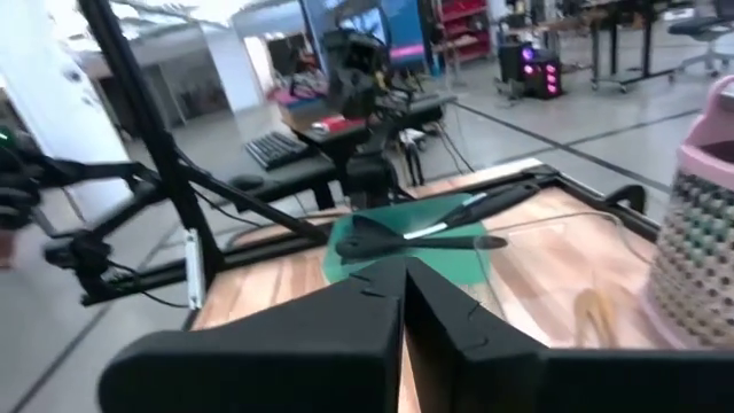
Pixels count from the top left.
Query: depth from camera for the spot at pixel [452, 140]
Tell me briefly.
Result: Looking through the camera, the spot at pixel [452, 140] is about 167.1 inches away.
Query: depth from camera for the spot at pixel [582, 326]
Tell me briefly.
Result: Looking through the camera, the spot at pixel [582, 326] is about 17.3 inches away.
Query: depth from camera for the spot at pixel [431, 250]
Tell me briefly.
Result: Looking through the camera, the spot at pixel [431, 250] is about 21.5 inches away.
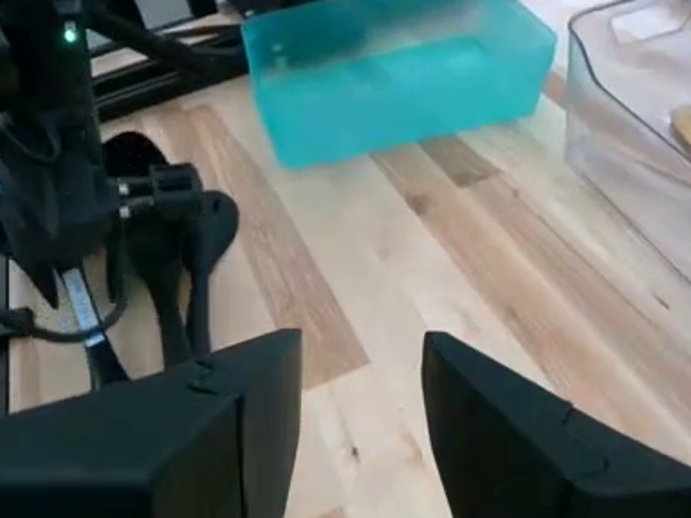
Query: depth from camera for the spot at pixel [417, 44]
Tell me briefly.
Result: Looking through the camera, the spot at pixel [417, 44] is about 25.4 inches away.
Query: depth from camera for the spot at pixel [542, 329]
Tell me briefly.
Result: Looking through the camera, the spot at pixel [542, 329] is about 14.8 inches away.
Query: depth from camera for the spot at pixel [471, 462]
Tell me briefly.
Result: Looking through the camera, the spot at pixel [471, 462] is about 3.3 inches away.
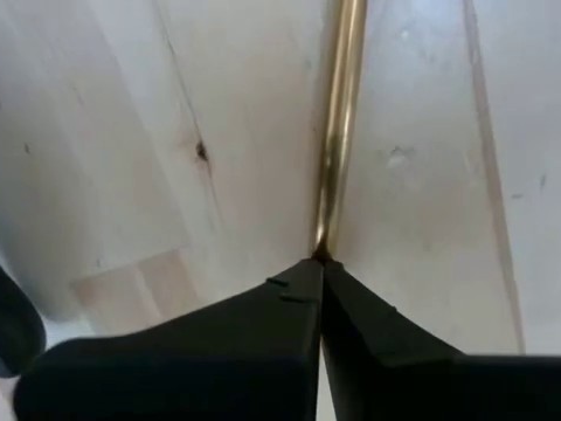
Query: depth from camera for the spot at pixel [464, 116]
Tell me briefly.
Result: Looking through the camera, the spot at pixel [464, 116] is about 3.8 inches away.
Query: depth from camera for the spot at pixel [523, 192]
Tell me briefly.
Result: Looking through the camera, the spot at pixel [523, 192] is about 4.1 inches away.
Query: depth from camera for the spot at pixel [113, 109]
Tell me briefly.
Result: Looking through the camera, the spot at pixel [113, 109] is about 3.8 inches away.
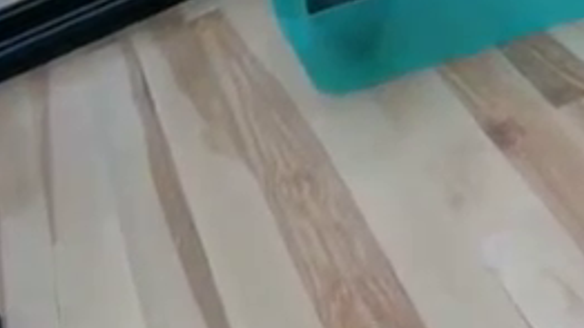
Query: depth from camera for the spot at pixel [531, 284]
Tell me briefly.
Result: Looking through the camera, the spot at pixel [531, 284] is about 13.5 inches away.
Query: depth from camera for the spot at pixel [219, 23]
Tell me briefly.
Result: Looking through the camera, the spot at pixel [219, 23] is about 23.5 inches away.
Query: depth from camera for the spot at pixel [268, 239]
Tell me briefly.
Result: Looking through the camera, the spot at pixel [268, 239] is about 16.6 inches away.
